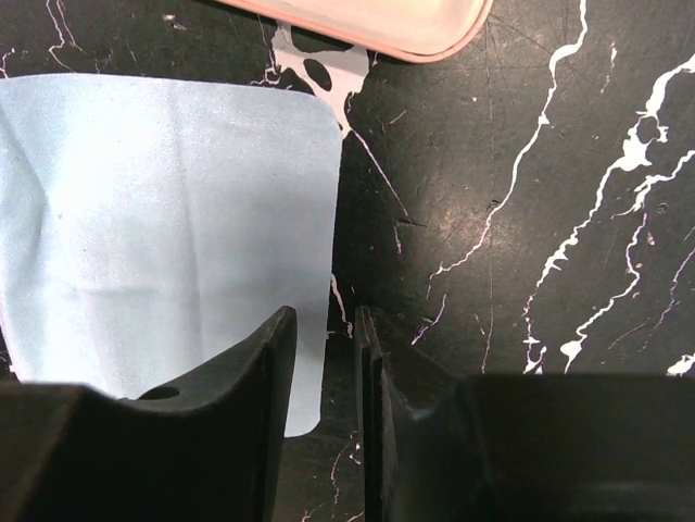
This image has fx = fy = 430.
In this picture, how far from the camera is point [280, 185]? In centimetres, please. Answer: roughly 13.4 cm
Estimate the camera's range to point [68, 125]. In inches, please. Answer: roughly 5.1 in
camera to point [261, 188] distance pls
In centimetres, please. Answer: roughly 13.5 cm
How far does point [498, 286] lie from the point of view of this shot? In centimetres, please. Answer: roughly 14.4 cm
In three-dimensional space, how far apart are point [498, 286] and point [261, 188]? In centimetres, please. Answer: roughly 8.5 cm
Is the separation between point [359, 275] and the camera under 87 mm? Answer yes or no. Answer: no
